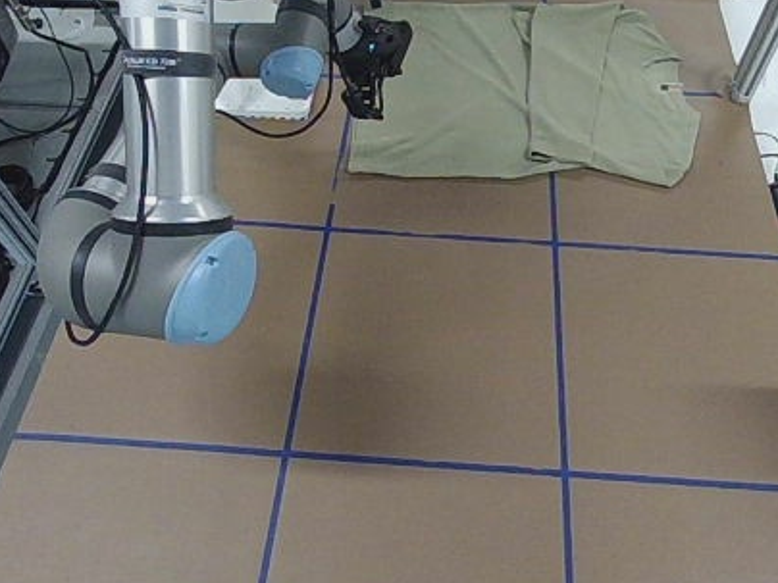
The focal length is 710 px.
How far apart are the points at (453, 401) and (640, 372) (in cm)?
29.3
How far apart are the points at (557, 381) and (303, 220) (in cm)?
52.1
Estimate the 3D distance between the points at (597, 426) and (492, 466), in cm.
17.0
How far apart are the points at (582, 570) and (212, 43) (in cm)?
78.4
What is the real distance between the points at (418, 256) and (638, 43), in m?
0.74
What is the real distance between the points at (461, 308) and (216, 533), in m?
0.49
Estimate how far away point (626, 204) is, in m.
1.29
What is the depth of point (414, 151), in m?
1.35
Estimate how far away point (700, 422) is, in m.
1.05
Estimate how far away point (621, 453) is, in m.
1.02
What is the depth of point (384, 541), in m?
0.95
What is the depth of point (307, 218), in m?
1.27
